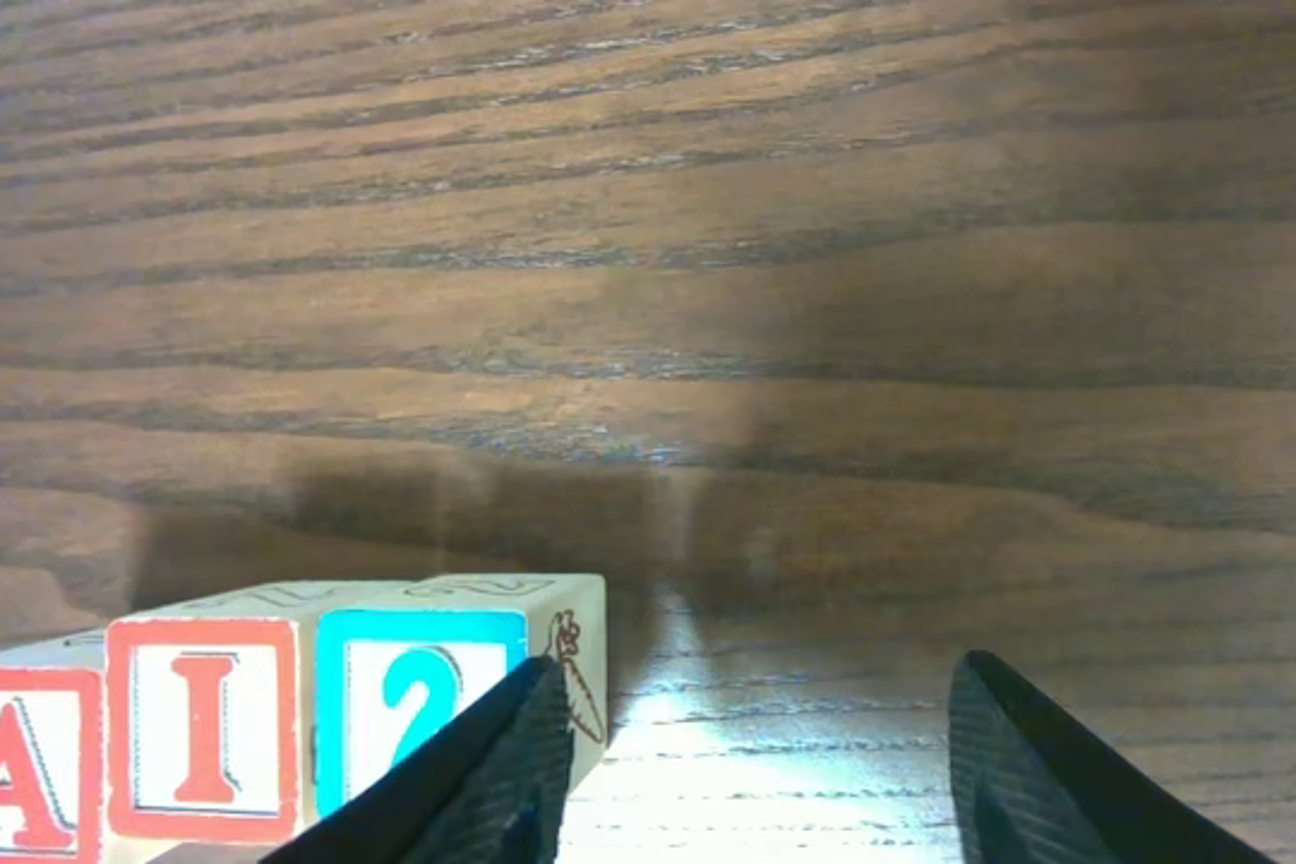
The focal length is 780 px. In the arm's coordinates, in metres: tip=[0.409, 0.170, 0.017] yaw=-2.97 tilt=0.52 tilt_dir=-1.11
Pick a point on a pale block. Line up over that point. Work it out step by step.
Pale block: at (49, 826)
Where the gripper would land: (776, 665)
Error right in the image ≈ -0.097 m
Error up in the image ≈ -0.020 m
Image right, in the arm's axes = (cos(yaw), sin(yaw)) = (cos(-2.97), sin(-2.97)) = (-0.985, -0.171)
Image up, in the arm's axes = (-sin(yaw), cos(yaw)) = (0.171, -0.985)
Move = error right × image right + error up × image up = -0.097 × (-0.985, -0.171) + (-0.020) × (0.171, -0.985) = (0.092, 0.036) m
Goal = tip + move = (0.409, 0.170) + (0.092, 0.036) = (0.501, 0.206) m
Length of the move = √(0.092² + 0.036²) = 0.099 m
Already lined up (within 0.02 m)? 0.099 ≥ 0.02, so no
